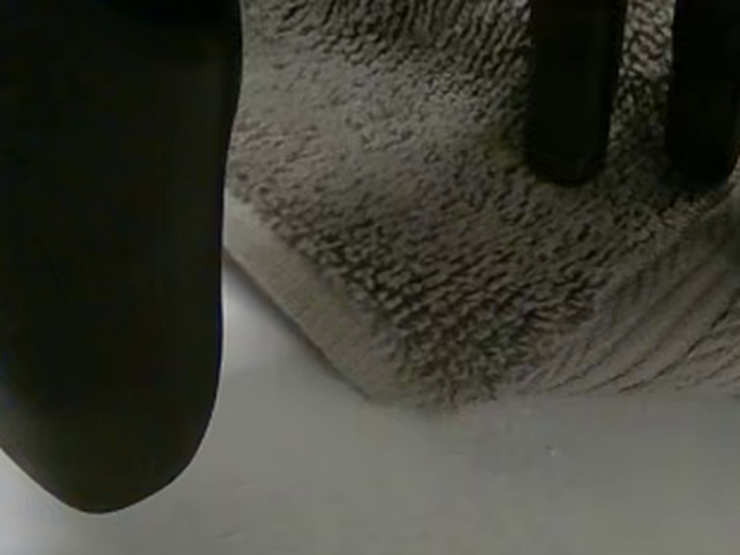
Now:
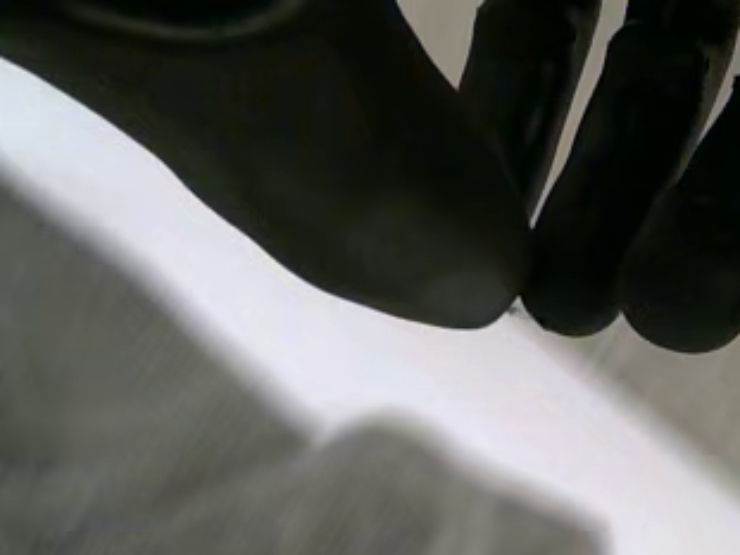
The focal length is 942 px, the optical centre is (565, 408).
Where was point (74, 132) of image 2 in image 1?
out of view
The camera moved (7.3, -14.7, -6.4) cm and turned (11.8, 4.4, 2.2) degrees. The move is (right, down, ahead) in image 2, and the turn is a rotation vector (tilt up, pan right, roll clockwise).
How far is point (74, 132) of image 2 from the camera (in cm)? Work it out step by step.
Same point in image 1: out of view, so can't triangulate
Depth: about 68.5 cm
